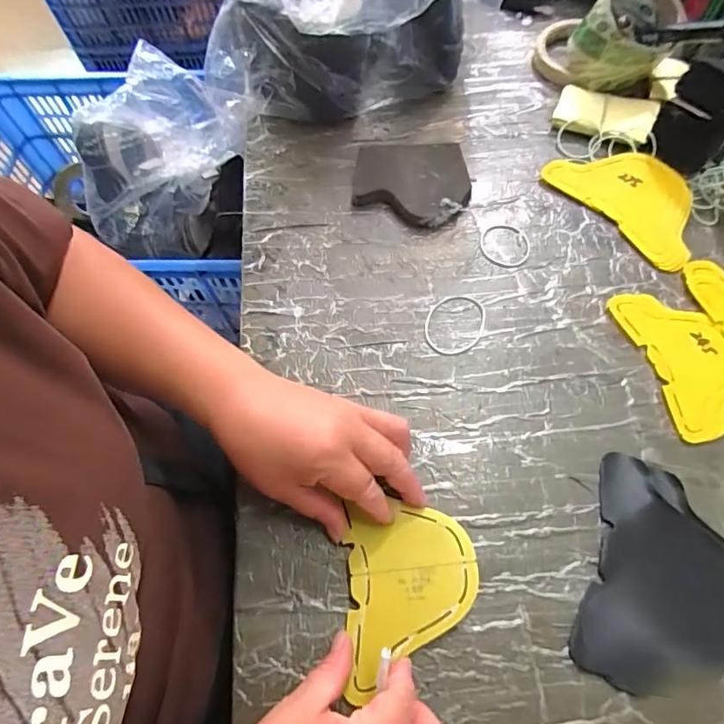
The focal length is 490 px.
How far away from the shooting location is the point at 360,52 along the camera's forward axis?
447 millimetres

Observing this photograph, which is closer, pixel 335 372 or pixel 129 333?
pixel 129 333

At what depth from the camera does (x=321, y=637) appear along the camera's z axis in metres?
0.322

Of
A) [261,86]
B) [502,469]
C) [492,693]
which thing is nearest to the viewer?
[492,693]

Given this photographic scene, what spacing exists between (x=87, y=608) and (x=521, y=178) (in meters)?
0.479

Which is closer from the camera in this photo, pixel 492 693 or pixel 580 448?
pixel 492 693

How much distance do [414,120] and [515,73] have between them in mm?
135

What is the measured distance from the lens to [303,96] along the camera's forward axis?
1.612ft

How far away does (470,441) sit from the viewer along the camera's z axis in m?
0.376

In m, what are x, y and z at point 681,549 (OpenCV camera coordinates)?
(0.212, 0.124, 0.332)

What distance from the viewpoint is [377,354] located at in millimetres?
408

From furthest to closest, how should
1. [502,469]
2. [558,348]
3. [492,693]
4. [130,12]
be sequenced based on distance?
[130,12] > [558,348] > [502,469] > [492,693]

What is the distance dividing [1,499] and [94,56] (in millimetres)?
1530

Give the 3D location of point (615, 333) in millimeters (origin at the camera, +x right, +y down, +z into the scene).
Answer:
(210, -24, 410)

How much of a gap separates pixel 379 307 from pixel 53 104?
83.4 centimetres

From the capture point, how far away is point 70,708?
0.216m

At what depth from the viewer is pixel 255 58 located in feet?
1.521

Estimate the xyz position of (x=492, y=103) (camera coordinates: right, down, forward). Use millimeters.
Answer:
(141, -280, 531)

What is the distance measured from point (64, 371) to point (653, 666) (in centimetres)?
38.6

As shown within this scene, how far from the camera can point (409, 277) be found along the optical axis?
0.440 metres

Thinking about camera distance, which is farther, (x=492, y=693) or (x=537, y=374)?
(x=537, y=374)

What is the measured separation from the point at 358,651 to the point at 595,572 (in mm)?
165

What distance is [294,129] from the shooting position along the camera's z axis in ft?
1.699
